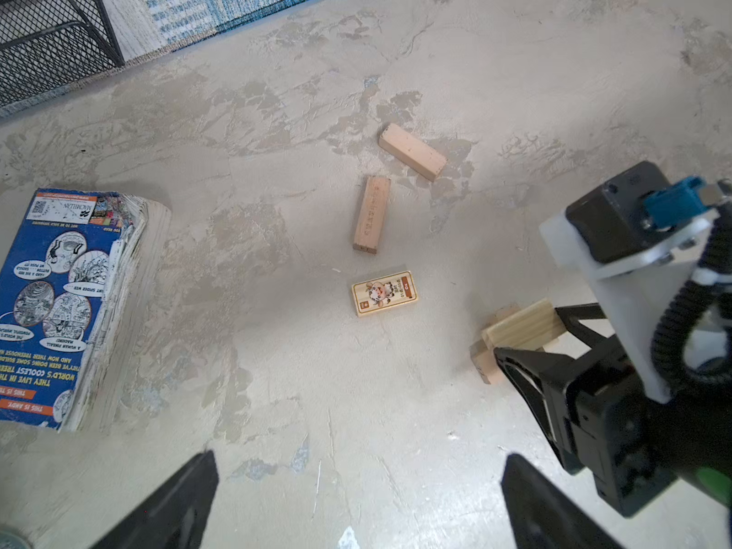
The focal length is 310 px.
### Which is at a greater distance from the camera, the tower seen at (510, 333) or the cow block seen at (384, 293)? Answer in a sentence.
The farther one is the cow block.

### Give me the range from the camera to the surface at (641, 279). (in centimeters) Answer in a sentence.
The camera is 14 centimeters from the surface at (641, 279).

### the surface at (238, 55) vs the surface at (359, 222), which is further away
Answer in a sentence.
The more distant is the surface at (238, 55).

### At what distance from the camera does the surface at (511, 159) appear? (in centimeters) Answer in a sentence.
Its depth is about 35 centimeters.

